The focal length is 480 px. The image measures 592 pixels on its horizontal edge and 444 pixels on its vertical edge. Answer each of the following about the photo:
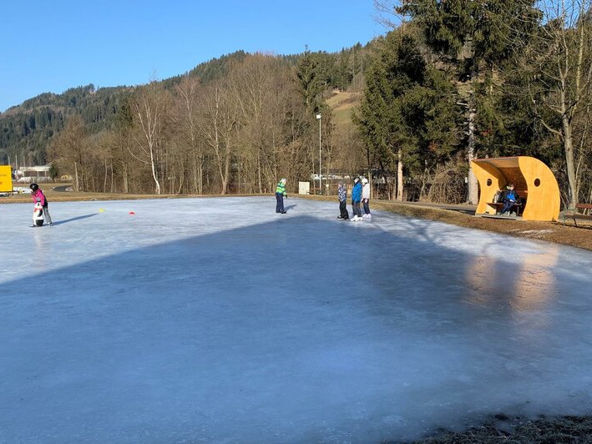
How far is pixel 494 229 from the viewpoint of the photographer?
606 inches

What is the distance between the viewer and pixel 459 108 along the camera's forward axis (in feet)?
95.2

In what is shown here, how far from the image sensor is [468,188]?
28916 mm

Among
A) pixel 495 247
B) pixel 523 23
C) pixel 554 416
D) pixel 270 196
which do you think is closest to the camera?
pixel 554 416

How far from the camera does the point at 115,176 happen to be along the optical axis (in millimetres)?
77865

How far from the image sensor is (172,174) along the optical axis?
63.9 m

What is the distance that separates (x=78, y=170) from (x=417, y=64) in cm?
5733

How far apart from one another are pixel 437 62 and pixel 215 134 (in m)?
31.2

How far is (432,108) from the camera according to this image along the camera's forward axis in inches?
1133

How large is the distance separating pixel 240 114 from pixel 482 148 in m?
32.3

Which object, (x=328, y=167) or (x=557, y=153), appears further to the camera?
(x=328, y=167)

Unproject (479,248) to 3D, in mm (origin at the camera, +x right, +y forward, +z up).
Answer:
(4638, 11796, -662)

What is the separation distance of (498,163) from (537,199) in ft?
5.94

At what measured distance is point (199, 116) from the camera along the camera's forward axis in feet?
186

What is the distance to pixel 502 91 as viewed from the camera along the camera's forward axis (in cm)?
2341

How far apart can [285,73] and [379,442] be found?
191 ft

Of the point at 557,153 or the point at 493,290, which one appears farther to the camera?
the point at 557,153

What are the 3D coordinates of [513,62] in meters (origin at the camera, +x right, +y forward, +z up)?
(11.51, 24.68, 8.47)

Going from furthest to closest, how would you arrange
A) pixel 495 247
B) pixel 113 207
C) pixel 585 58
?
pixel 113 207, pixel 585 58, pixel 495 247

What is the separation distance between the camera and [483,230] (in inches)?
609

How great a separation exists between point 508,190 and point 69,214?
60.5 ft

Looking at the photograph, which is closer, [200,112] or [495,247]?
[495,247]

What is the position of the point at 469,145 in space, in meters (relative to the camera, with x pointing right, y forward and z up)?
(10.43, 28.08, 4.59)
